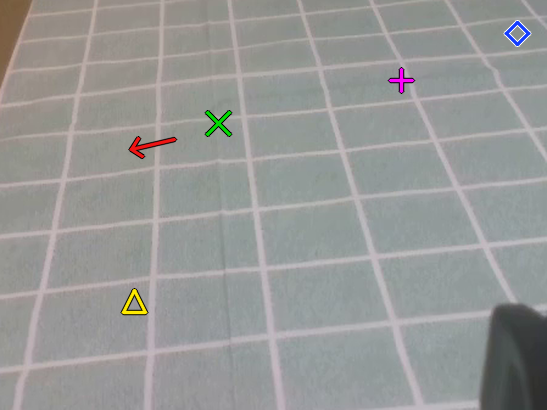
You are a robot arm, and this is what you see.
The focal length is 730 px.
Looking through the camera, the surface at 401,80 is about forty centimetres away.
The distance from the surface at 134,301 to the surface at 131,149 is ten centimetres.
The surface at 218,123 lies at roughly thirty-eight centimetres from the camera.
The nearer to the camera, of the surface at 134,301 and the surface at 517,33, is the surface at 134,301.
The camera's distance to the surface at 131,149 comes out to thirty-six centimetres.
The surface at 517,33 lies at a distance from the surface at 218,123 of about nineteen centimetres.
